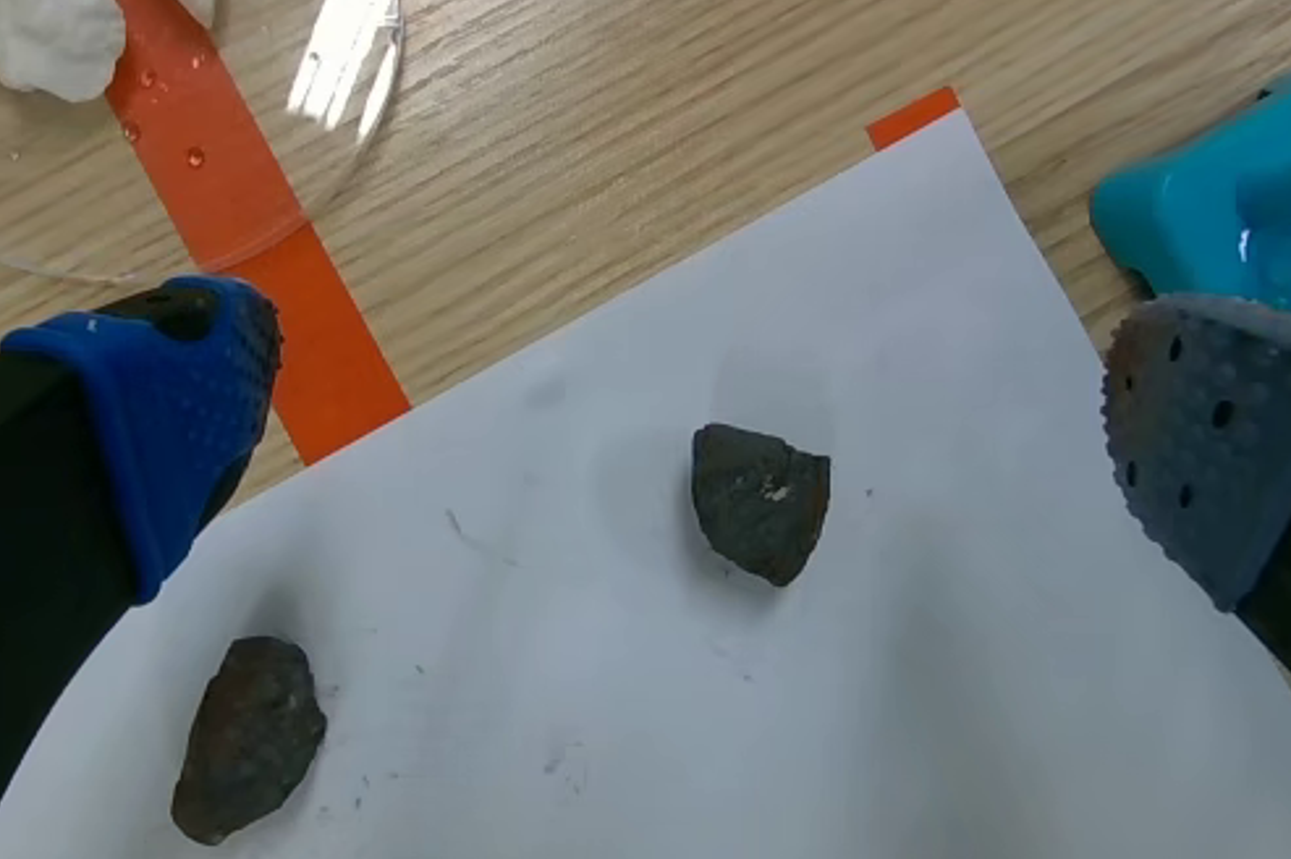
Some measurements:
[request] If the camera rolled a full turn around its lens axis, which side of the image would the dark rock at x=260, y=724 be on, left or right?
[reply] left
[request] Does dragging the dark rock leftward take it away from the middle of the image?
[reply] yes
